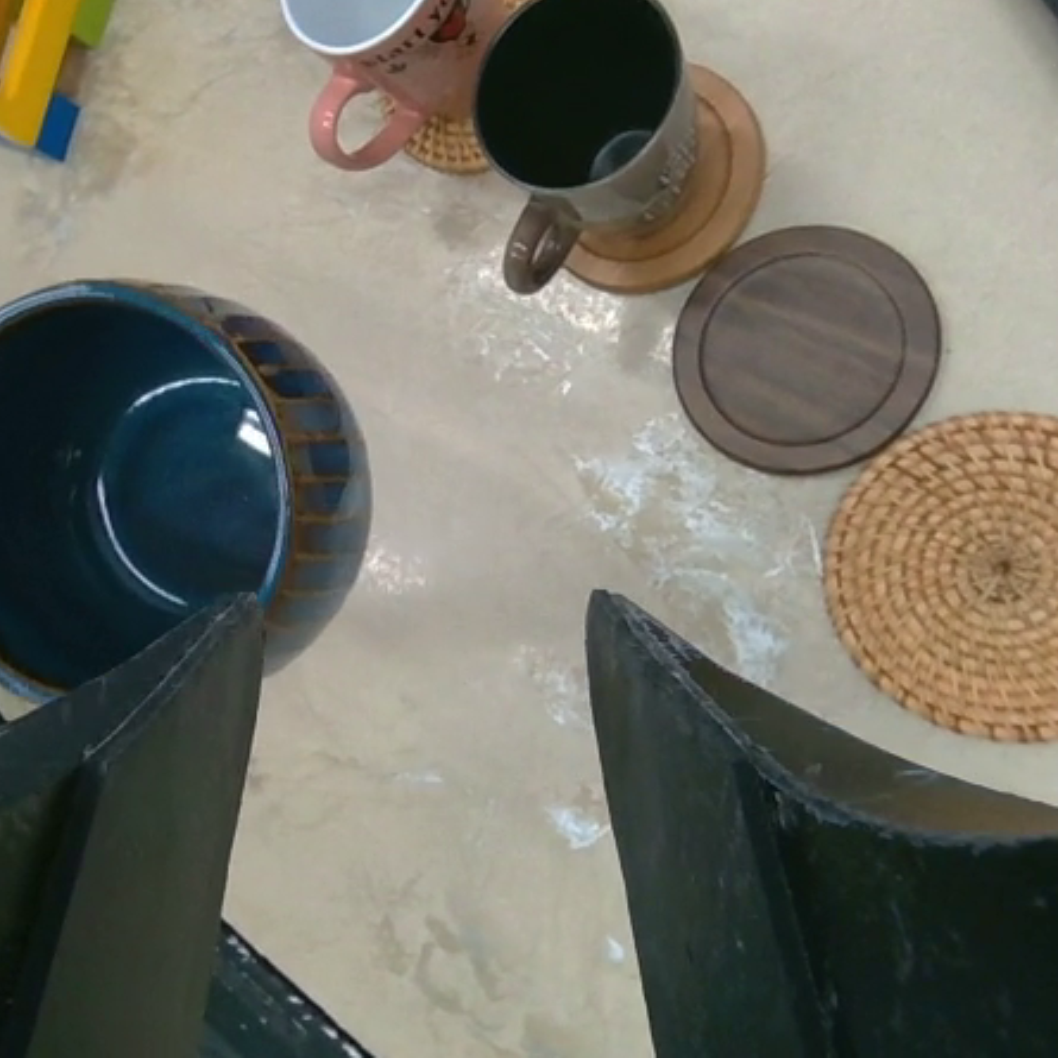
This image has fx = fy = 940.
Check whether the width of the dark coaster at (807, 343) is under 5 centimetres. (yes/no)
No.

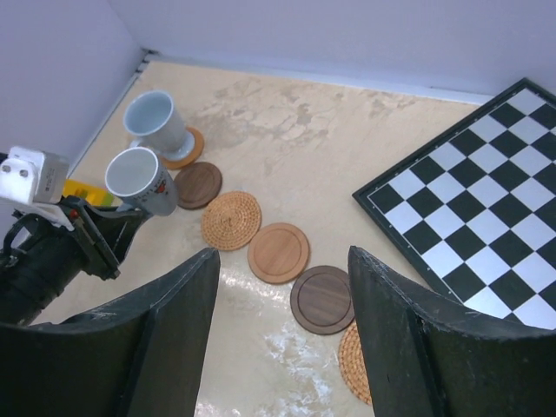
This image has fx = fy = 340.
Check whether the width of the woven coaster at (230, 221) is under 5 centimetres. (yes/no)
No.

